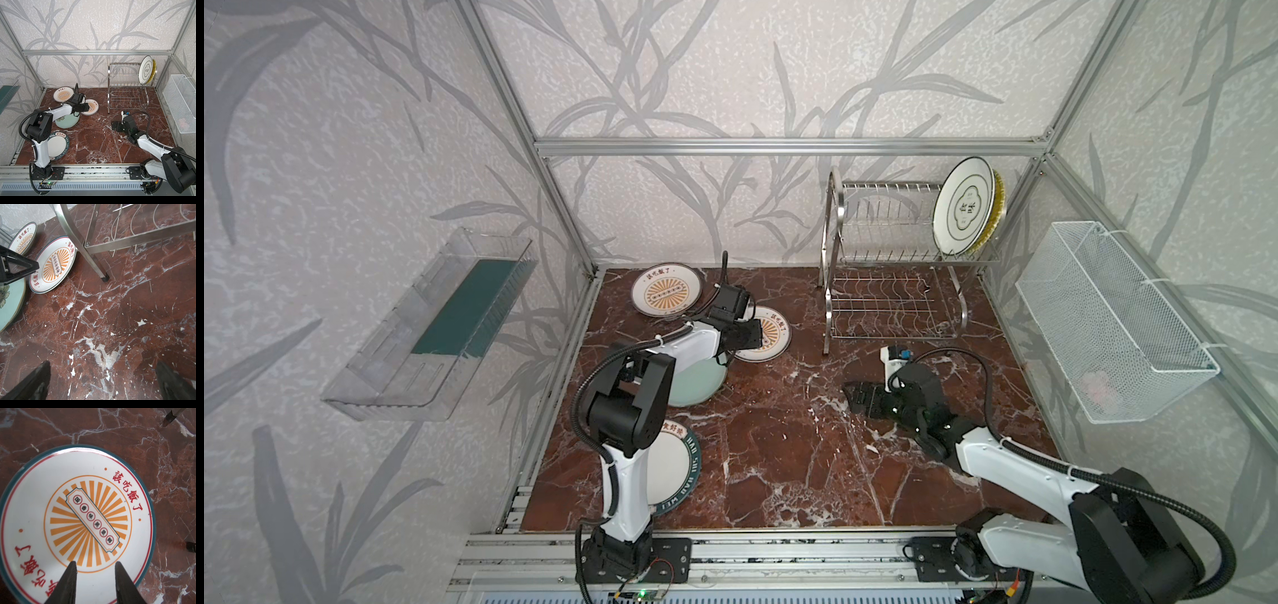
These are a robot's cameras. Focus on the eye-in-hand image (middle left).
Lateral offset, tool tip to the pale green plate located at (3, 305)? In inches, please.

13in left

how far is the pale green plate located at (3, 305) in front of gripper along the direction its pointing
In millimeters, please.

266mm

